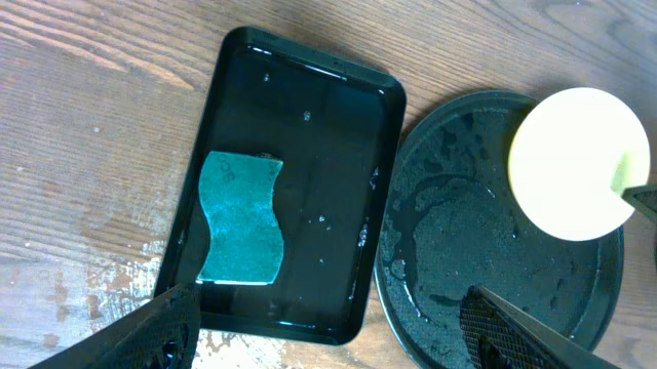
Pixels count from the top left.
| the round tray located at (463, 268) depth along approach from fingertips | 24 centimeters. |
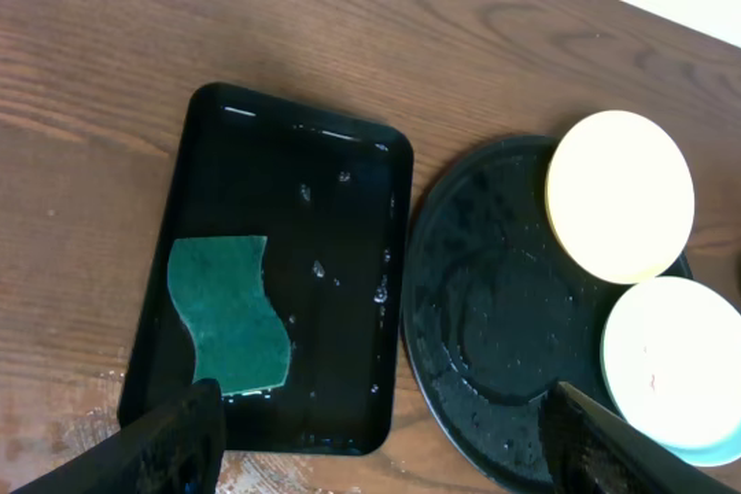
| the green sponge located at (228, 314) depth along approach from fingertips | 22 centimeters. |
